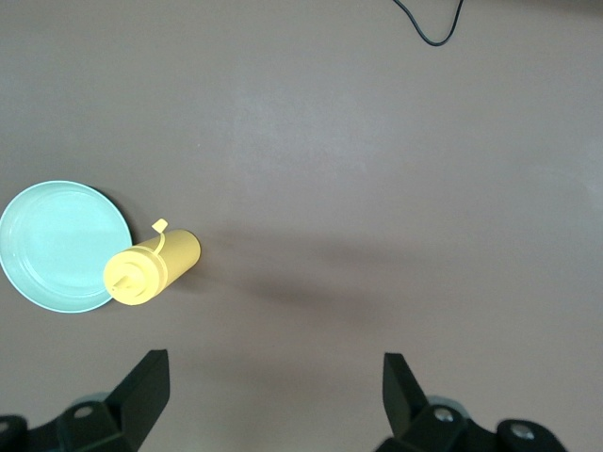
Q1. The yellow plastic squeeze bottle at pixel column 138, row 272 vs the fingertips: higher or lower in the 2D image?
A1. In the 2D image, the yellow plastic squeeze bottle at pixel column 138, row 272 appears higher than the fingertips.

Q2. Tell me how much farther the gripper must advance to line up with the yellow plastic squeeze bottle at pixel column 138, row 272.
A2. 22.4 cm more.

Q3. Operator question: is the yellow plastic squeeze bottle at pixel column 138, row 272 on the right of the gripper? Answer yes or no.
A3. no

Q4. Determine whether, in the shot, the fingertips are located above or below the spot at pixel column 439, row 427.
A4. In the shot, the fingertips are above the spot at pixel column 439, row 427.

